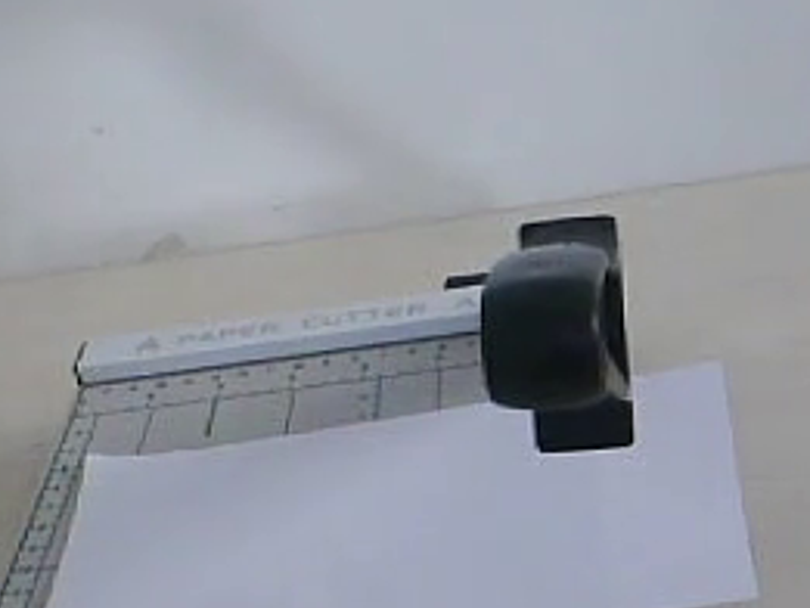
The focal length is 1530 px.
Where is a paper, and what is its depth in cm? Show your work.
Location: (358, 541)
Edges: (54, 584), (735, 481)
Span in the image = sqrt((735 - 54)^2 + (584 - 481)^2) = 689 px
True span ≈ 20.4 cm
Distance from the camera = focal length * true span / span in the image = 1530 * 20.4 / 689 = 45.3 cm
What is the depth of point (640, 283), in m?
0.608
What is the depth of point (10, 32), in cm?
65.2
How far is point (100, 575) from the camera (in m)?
0.465
